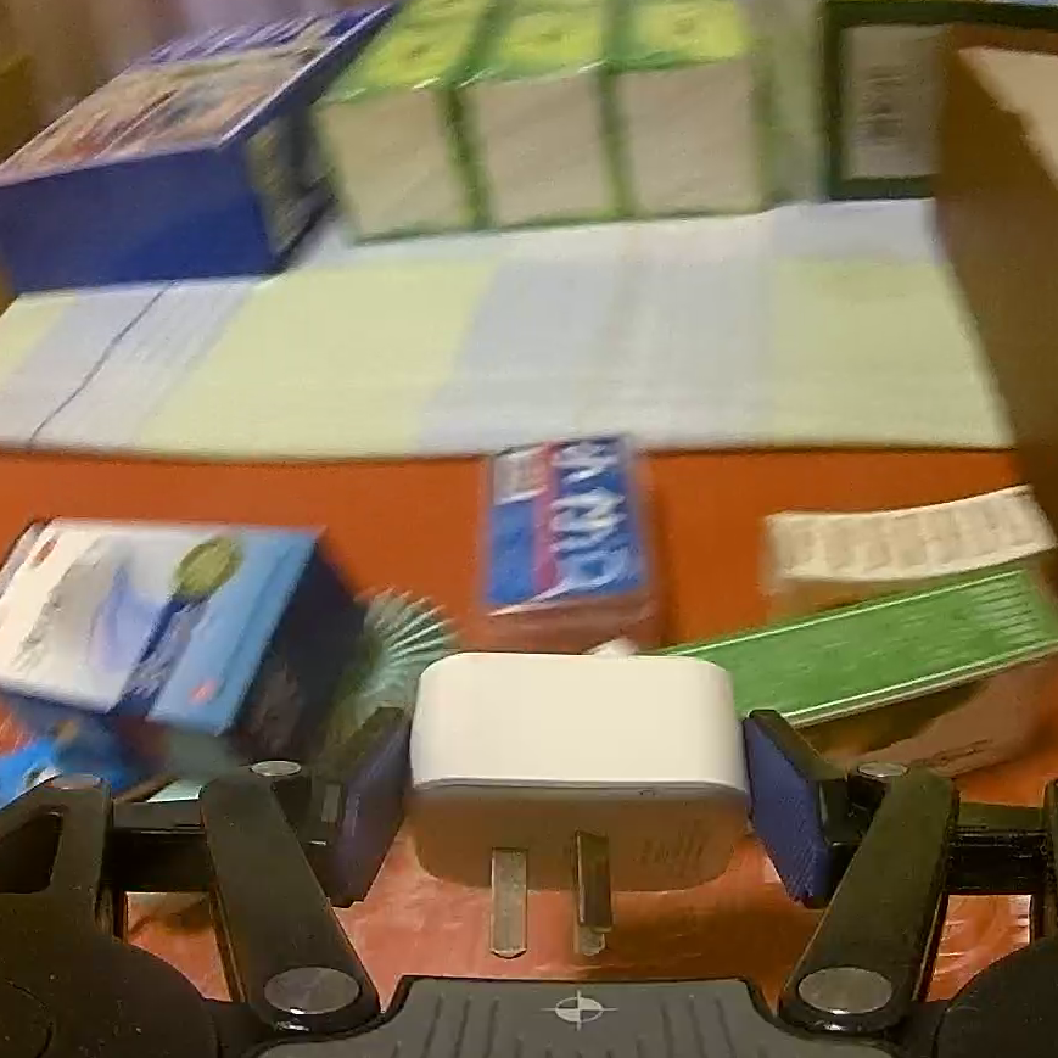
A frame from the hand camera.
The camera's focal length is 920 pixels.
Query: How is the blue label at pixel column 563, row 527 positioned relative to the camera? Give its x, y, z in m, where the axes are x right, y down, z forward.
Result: [-0.005, 0.005, 0.295]
